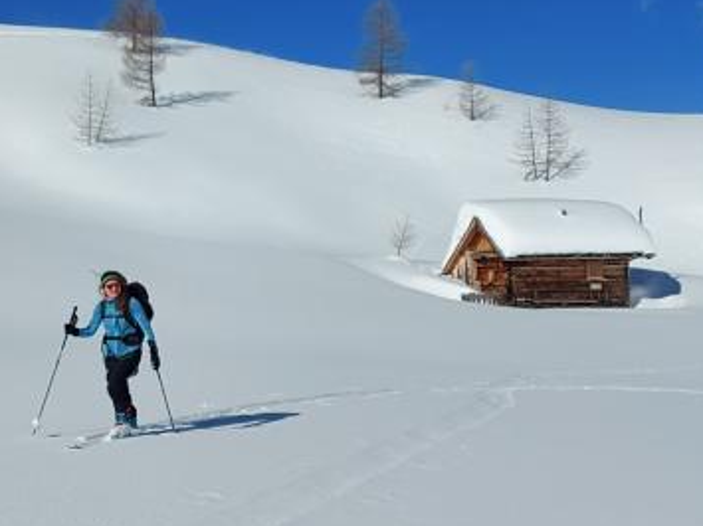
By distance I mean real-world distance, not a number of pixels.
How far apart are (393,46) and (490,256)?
103ft

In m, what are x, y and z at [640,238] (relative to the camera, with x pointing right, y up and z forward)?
(11.44, 1.05, 34.34)

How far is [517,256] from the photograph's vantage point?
32.3 metres

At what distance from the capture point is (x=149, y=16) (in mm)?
55108

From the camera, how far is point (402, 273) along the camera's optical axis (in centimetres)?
3383

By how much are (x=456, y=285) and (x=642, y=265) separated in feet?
37.6

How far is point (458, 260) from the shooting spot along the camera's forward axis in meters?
36.2

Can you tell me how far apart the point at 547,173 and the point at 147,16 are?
2918 cm

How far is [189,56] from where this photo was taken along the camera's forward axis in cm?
6236

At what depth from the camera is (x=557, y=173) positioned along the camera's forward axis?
52.3 m

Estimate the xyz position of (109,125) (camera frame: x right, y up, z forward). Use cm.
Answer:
(-1410, 801, 4536)

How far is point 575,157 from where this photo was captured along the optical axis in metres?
54.7

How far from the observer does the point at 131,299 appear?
7.95 m

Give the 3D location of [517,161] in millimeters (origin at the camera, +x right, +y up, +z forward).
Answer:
(10404, 6543, 53012)

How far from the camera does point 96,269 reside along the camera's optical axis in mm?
21095

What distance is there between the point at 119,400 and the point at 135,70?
157 feet

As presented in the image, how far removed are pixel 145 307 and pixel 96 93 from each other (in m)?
44.9

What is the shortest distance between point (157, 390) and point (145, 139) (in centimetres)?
3648
